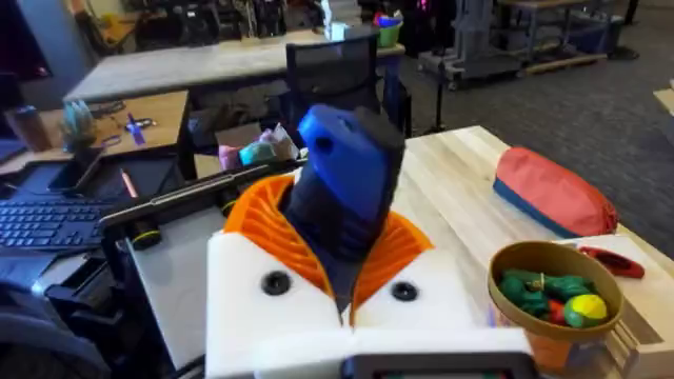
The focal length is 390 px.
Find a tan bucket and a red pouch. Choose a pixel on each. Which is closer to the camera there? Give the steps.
Tan bucket: pixel (553, 300), depth ≈ 46.5 cm
Red pouch: pixel (553, 195), depth ≈ 65.1 cm
Depths: 46.5 < 65.1
Answer: tan bucket
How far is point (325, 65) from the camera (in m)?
2.028
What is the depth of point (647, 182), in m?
2.324
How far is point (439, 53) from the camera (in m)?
4.315
